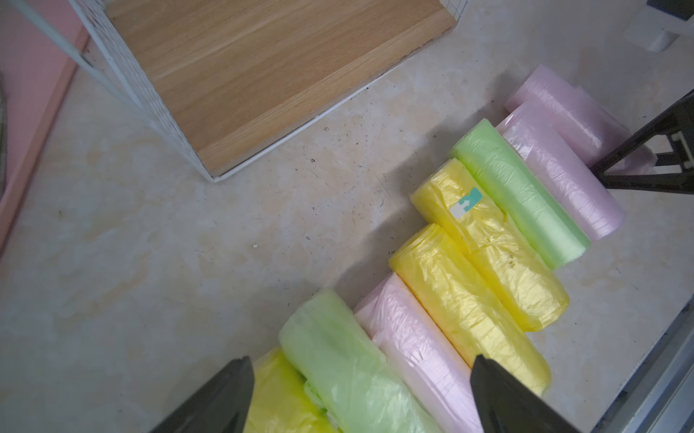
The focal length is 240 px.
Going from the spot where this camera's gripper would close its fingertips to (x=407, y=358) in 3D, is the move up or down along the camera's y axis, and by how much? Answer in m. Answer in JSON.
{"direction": "down", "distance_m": 0.032}

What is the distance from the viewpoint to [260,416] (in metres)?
0.146

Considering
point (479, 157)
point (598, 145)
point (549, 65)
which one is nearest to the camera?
point (479, 157)

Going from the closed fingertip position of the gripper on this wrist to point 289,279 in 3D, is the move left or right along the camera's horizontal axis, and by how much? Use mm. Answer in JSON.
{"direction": "left", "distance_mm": 56}

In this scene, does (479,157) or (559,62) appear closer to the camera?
(479,157)

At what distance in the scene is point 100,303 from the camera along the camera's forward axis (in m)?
0.187

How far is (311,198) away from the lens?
0.719ft

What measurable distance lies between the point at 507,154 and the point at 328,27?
8.03 inches

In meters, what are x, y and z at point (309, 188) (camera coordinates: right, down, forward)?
(-0.041, -0.035, 0.220)

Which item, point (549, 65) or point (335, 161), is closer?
point (335, 161)

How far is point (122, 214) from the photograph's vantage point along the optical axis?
0.200m

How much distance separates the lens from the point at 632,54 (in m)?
0.296

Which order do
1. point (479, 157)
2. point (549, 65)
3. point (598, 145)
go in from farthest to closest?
1. point (549, 65)
2. point (598, 145)
3. point (479, 157)

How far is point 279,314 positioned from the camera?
0.199 m

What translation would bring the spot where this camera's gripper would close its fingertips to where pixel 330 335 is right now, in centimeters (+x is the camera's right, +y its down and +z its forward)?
(-1.6, 1.2, 5.8)

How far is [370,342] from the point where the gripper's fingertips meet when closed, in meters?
0.068

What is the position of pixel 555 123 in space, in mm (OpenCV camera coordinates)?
(184, -92, 224)

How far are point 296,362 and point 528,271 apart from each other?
6.88 inches

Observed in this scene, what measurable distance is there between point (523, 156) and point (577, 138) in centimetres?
6.1

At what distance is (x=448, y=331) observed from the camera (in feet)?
0.579

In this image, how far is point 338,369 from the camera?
5.82 inches

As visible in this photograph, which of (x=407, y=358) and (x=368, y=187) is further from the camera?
(x=368, y=187)

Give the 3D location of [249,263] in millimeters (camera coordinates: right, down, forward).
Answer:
(-89, 27, 204)

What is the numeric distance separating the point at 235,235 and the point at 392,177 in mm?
149

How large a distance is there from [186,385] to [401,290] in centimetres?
17.5

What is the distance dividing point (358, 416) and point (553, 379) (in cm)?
18.9

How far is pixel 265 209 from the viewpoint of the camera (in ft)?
0.699
